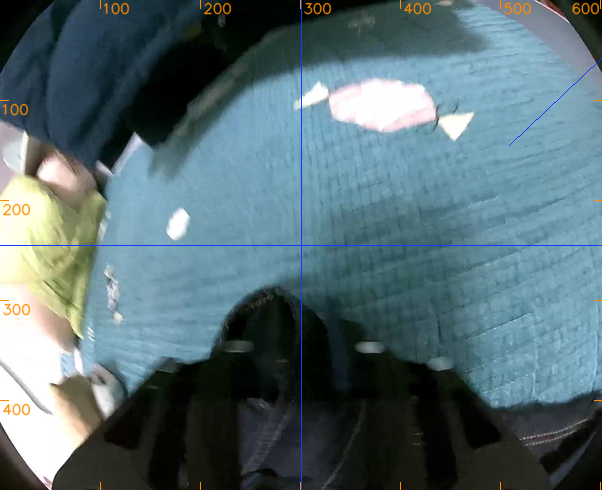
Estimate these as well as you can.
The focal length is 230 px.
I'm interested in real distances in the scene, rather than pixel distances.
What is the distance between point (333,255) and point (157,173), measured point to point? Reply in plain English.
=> Around 16.9 inches.
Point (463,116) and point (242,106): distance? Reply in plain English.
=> Approximately 12.4 inches.
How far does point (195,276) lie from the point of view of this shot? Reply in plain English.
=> Depth: 10.0 inches.
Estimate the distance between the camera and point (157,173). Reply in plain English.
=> It's 16.0 inches away.
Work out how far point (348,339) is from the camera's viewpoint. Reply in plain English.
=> I'd estimate 3.4 inches.
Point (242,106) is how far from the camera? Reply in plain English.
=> I'd say 12.5 inches.
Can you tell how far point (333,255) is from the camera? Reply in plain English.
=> Depth: 6.9 inches.
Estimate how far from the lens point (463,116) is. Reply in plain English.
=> About 5.9 inches from the camera.
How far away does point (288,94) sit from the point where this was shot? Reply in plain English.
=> I'd estimate 10.7 inches.
